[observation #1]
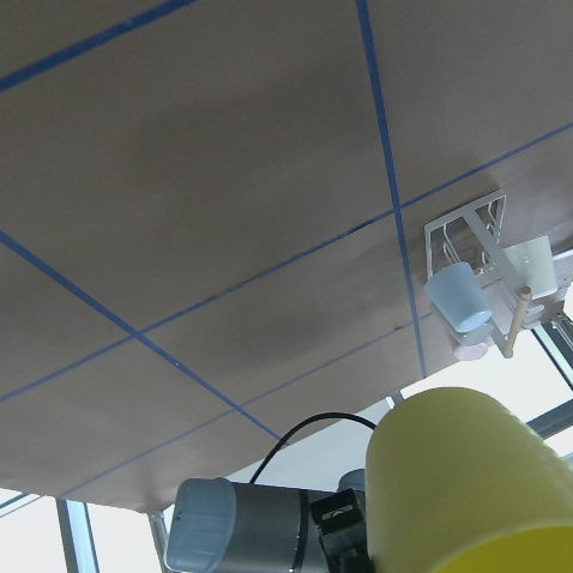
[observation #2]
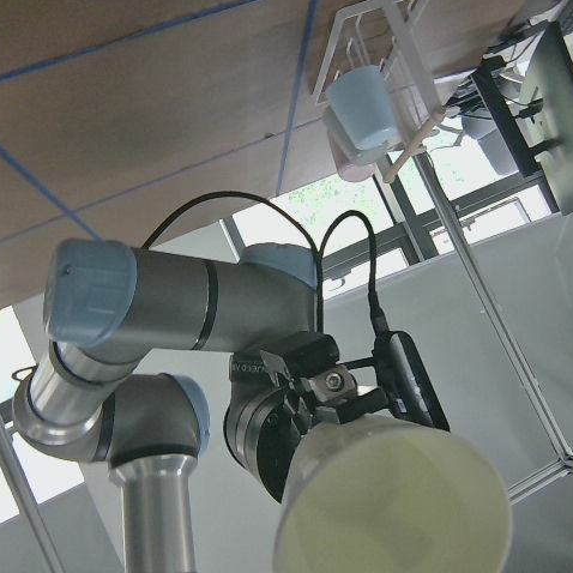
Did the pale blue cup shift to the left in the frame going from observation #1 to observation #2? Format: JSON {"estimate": "yes"}
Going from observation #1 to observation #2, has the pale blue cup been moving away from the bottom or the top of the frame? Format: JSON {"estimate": "the bottom"}
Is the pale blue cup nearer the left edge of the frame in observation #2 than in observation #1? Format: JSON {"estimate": "yes"}
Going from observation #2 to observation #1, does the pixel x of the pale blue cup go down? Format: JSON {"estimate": "no"}
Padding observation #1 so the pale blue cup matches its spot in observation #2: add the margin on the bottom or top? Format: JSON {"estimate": "bottom"}
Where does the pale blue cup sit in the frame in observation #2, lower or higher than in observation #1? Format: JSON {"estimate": "higher"}
